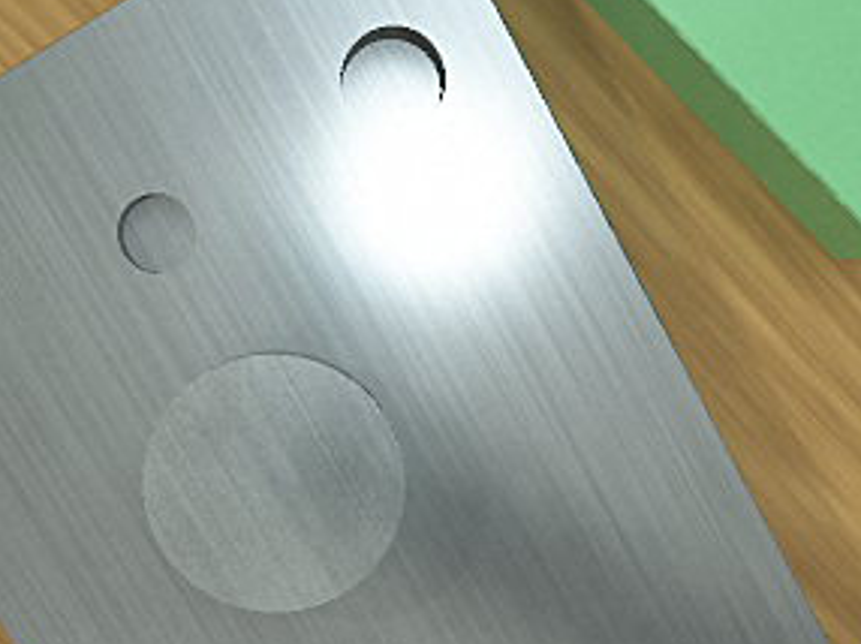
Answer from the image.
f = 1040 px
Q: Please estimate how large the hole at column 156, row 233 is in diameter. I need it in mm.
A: 13mm
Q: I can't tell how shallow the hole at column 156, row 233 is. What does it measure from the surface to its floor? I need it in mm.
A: 5mm
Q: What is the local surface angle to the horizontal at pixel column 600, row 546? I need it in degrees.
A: 0 deg
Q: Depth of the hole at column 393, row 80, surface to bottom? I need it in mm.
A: 10mm
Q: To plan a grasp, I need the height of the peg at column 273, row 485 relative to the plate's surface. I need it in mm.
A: 9mm
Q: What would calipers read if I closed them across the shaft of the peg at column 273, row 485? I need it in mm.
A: 43mm
